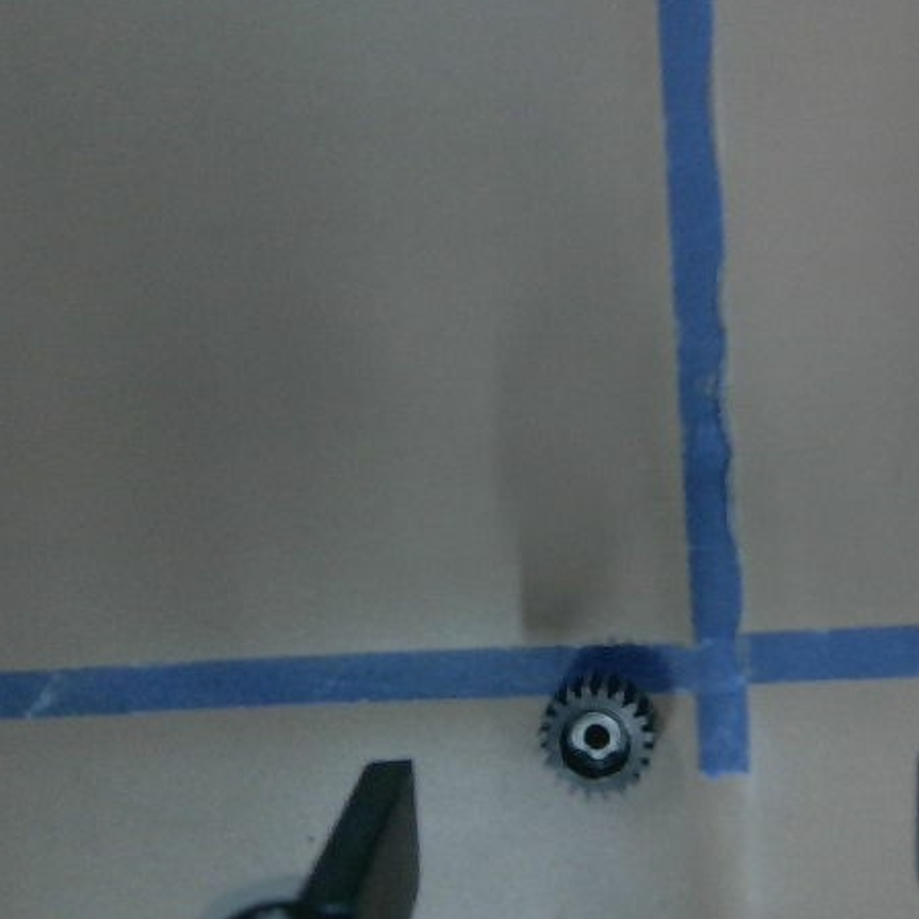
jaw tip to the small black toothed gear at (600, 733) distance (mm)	24
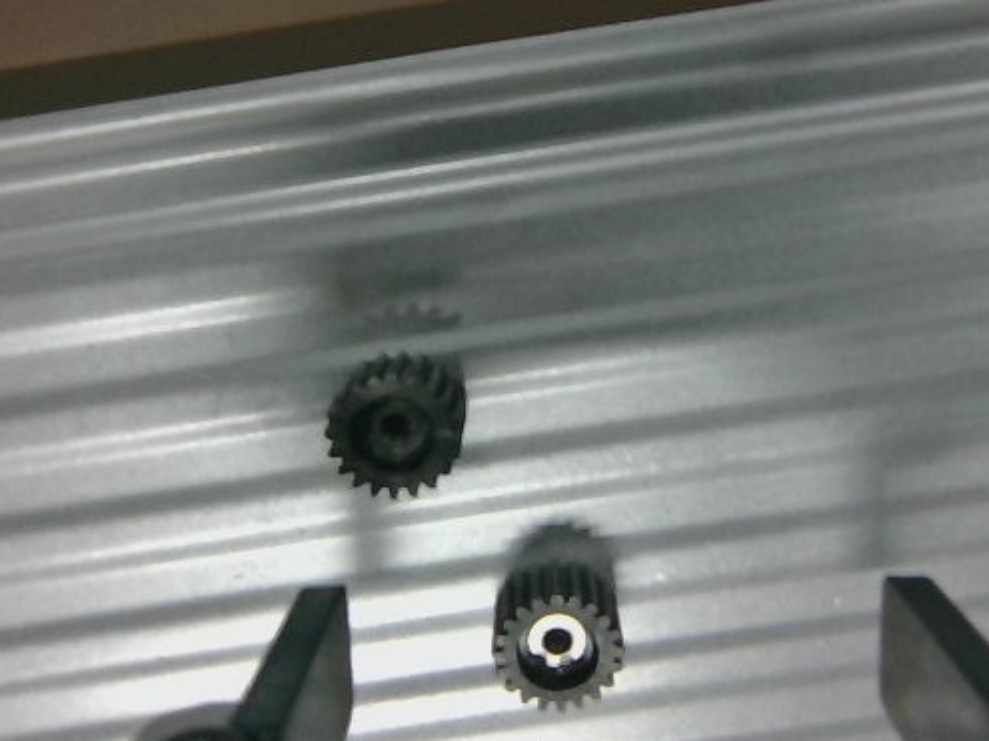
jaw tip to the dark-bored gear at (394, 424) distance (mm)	51
